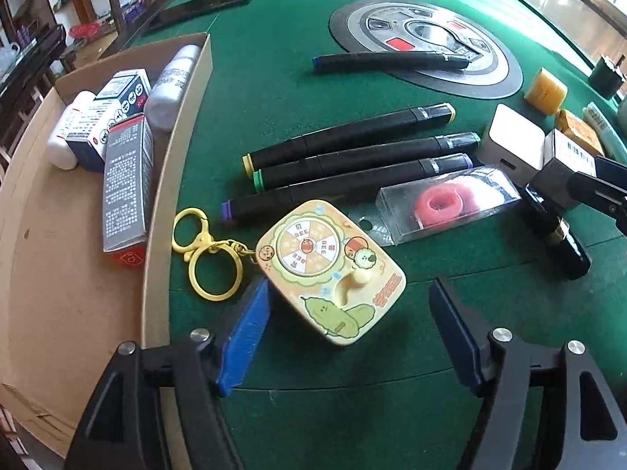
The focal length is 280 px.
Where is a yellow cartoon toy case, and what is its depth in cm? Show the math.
Location: (331, 266)
Edges: (279, 220), (379, 320)
Apparent span = √((379 - 279)² + (320 - 220)²) = 141 px
Real span ≈ 6.2 cm
Distance from the camera = focal length · real span / apparent span = 280 · 6.2 / 141 = 12.3 cm
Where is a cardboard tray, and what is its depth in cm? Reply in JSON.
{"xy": [175, 154], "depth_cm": 13.1}
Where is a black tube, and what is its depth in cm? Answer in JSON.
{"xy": [560, 235], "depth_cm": 13.6}
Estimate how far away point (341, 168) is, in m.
0.149
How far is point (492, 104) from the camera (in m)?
0.213
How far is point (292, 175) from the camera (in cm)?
14.3
